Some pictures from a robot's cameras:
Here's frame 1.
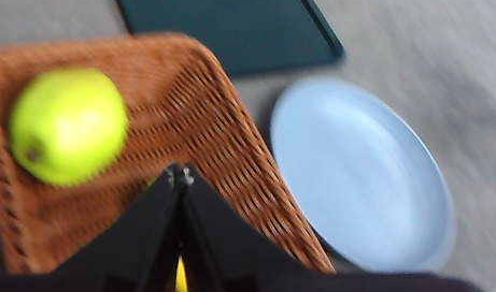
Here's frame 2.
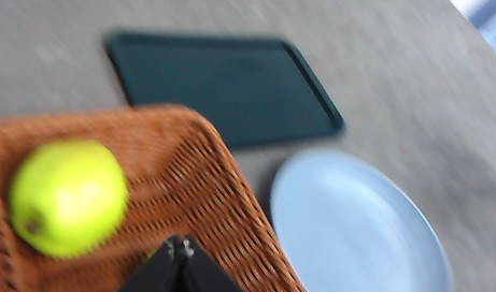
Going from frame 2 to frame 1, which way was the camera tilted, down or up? down
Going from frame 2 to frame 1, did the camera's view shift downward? yes
